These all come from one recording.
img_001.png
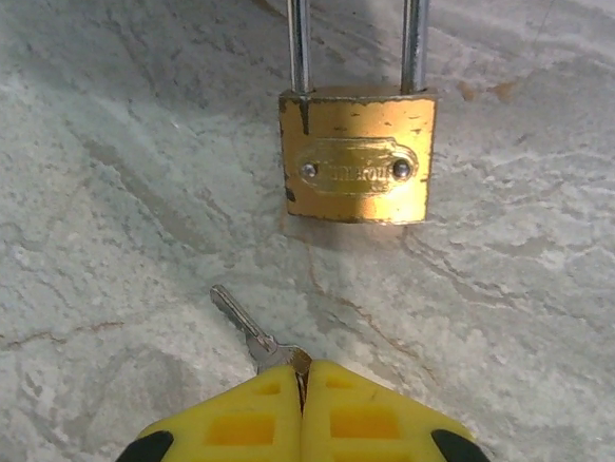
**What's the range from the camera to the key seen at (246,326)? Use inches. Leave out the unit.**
3.9

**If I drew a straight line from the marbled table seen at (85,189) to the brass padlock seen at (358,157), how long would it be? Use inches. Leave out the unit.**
3.0

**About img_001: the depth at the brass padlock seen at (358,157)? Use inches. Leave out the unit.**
3.1

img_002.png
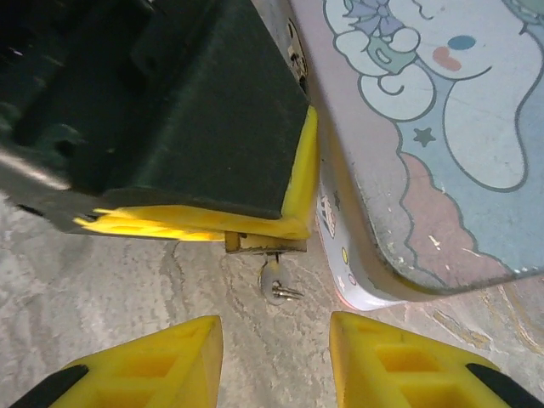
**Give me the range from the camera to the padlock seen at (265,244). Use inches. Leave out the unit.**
4.3

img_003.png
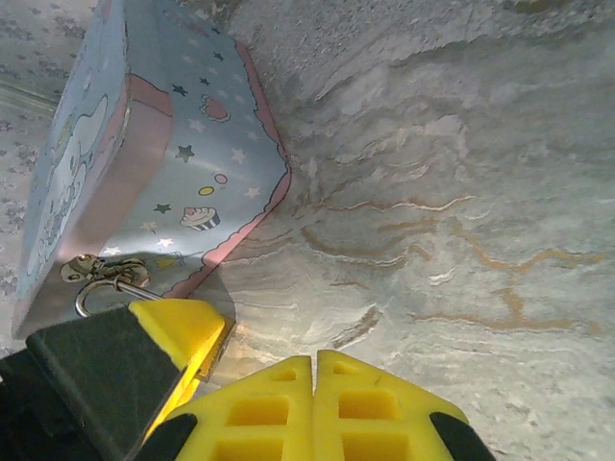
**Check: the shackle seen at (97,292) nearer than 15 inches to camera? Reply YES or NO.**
YES.

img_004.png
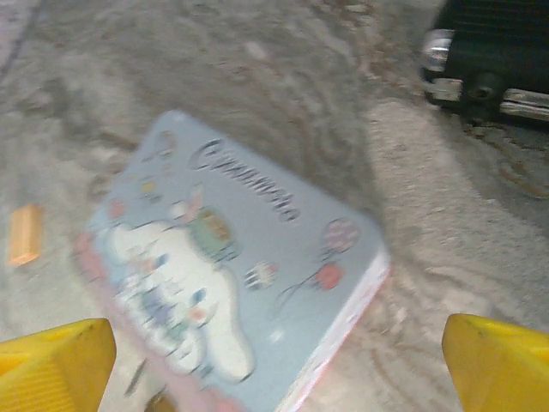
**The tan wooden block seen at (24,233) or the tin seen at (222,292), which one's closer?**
tin

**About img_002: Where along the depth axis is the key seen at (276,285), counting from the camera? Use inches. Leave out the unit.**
5.7

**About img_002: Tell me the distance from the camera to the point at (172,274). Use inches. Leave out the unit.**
5.8

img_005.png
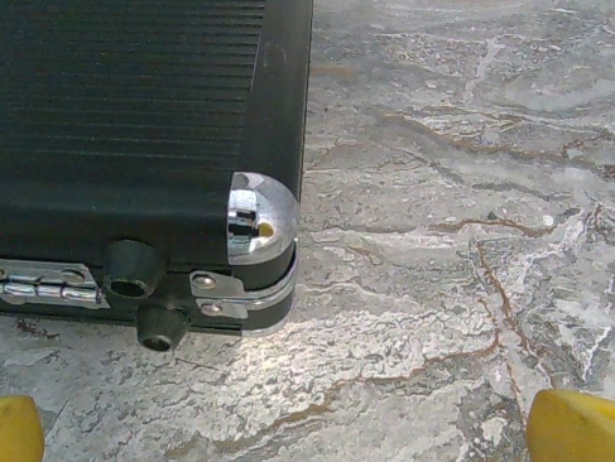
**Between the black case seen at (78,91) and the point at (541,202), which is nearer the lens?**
black case seen at (78,91)

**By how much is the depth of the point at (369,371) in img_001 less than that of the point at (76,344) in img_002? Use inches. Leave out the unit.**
1.6

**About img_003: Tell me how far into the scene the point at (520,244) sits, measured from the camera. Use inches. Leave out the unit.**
3.9

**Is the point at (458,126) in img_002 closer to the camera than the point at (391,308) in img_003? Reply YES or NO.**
YES.

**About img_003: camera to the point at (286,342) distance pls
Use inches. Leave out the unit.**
6.2

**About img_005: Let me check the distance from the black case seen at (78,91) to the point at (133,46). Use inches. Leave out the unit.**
0.9

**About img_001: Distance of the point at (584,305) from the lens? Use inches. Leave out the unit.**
3.5

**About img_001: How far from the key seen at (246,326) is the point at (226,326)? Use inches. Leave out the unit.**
0.2

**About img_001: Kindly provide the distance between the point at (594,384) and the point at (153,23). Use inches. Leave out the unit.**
5.3

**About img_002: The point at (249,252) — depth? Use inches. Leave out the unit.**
4.7

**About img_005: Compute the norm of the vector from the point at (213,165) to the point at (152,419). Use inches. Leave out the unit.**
3.1

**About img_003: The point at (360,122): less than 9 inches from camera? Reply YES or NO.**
YES.

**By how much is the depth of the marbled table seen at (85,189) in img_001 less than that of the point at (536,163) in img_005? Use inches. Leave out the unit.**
4.0

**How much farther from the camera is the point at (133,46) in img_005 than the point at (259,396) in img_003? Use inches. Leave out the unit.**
2.6

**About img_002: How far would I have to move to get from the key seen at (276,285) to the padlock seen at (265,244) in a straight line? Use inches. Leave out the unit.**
1.7

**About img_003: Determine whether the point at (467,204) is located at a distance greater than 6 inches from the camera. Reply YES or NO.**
NO.

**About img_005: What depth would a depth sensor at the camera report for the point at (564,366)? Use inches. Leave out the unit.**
6.2

